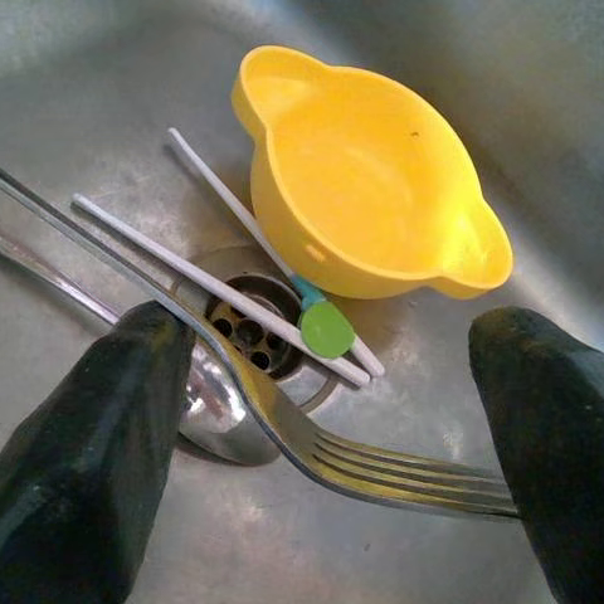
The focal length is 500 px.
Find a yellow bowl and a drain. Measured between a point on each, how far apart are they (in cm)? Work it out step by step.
Yellow bowl: at (364, 176), depth ≈ 24.0 cm
Drain: at (248, 325), depth ≈ 23.9 cm
Offset across the image ≈ 9.0 cm
Depth offset = 24.0 − 23.9 = 0.1 cm
Straight-line distance = √(offset across the image² + depth offset²) = √(9.0² + 0.1²) = 9.0 cm
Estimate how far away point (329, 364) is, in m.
0.241
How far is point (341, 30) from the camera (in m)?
0.280
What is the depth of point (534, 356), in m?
0.078
